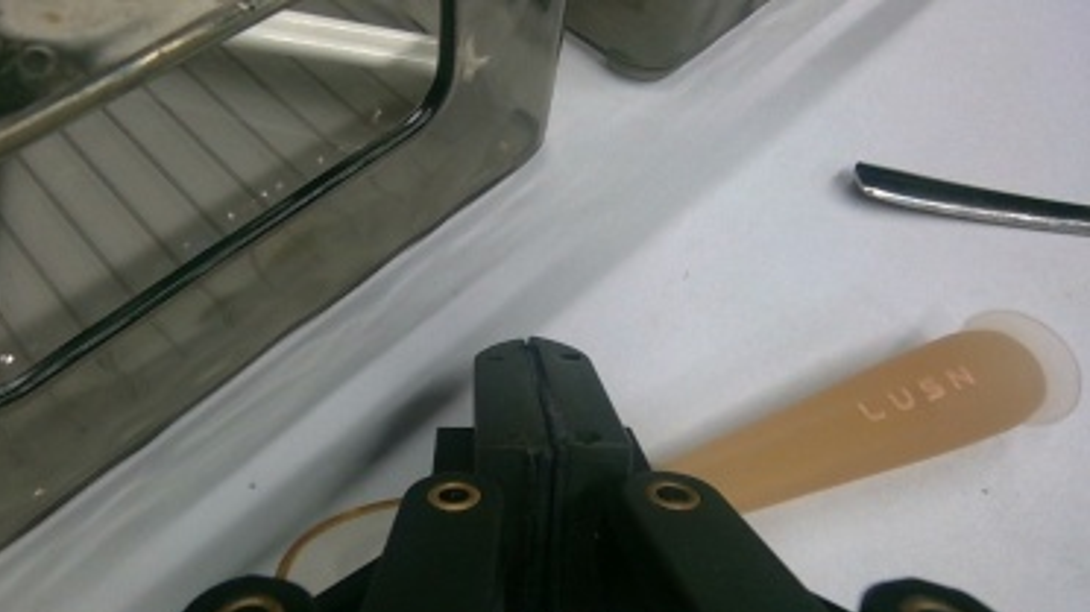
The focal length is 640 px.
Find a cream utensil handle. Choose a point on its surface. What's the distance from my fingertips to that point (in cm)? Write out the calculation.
Where the fingertips would meet: pixel (523, 393), depth ≈ 11.4 cm
Cream utensil handle: pixel (988, 379), depth ≈ 10.7 cm
Ahead = object depth - fingertip depth = 10.7 - 11.4 = -0.7 cm
Right of the fingertips ≈ 7.8 cm
Down from the fingertips ≈ -0.3 cm
Distance = √(ahead² + right² + down²) = √((-0.7)² + 7.8² + (-0.3)²) = 7.8 cm
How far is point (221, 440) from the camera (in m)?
0.11
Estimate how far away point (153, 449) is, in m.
0.11
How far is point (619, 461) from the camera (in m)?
0.07
